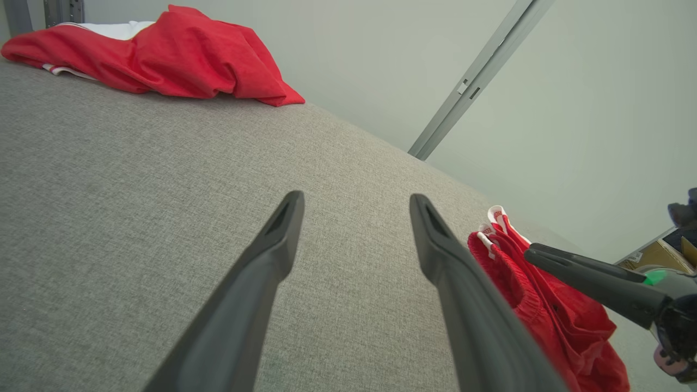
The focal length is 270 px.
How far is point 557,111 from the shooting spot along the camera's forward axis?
68.5 cm

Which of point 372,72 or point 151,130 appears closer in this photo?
point 151,130

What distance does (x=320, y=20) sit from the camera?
22.10 inches

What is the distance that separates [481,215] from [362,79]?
1.415 feet

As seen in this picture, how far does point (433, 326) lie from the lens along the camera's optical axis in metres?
0.219

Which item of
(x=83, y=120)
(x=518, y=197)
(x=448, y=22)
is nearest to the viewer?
(x=83, y=120)

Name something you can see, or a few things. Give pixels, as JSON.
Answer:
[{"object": "folded garment", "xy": [544, 311]}]

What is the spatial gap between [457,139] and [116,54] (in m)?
0.750

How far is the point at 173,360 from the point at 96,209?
0.551ft

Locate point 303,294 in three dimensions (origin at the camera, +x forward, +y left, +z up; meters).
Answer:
(0.188, 0.032, -0.076)

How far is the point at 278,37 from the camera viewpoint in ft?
1.936

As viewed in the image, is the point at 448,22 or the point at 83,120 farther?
the point at 448,22

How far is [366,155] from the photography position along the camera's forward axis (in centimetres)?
37.5

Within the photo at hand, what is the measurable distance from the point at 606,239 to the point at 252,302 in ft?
4.259

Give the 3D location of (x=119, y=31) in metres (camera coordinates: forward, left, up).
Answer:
(0.269, 0.245, 0.169)

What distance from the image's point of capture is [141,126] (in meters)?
0.224

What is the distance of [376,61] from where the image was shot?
621 mm

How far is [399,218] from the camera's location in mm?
299
